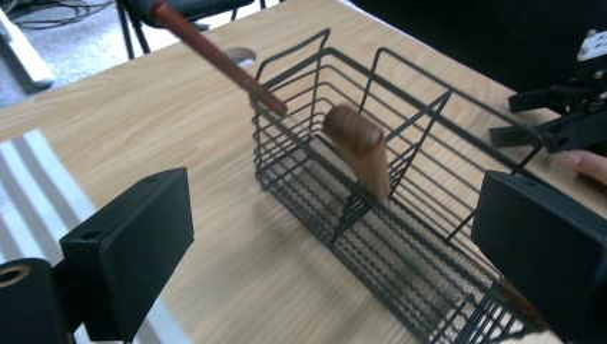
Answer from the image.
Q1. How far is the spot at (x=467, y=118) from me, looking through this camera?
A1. About 15.7 in

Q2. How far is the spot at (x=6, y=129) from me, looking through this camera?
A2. About 12.9 in

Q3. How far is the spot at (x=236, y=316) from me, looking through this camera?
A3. About 9.3 in

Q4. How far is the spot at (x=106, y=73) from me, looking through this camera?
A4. About 15.5 in

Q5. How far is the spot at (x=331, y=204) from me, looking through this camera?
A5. About 12.0 in

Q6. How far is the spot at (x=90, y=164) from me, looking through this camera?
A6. About 12.2 in

